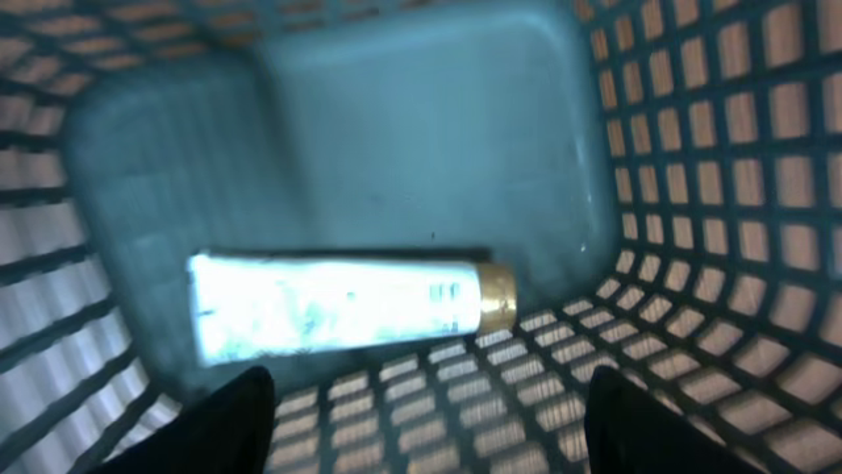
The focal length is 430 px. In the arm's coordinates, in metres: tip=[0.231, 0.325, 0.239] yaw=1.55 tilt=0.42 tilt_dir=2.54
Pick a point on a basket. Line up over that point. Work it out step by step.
Basket: pixel (592, 142)
Spot straight below the gripper: (348, 252)
Offset right in the image ~ 0.187 m
Offset up in the image ~ 0.082 m
Image right, in the arm's axes = (cos(yaw), sin(yaw)) = (cos(1.55), sin(1.55)) = (0.021, 1.000)
Image up, in the arm's axes = (-sin(yaw), cos(yaw)) = (-1.000, 0.021)
Move = offset right * image right + offset up * image up = 0.187 * (0.021, 1.000) + 0.082 * (-1.000, 0.021) = (-0.078, 0.189) m
Target = tip + move = (0.231, 0.325) + (-0.078, 0.189) = (0.153, 0.514) m
Length of the move = sqrt((-0.078)**2 + 0.189**2) = 0.204 m
Already lined up (within 0.02 m)? 0.204 >= 0.02, so no
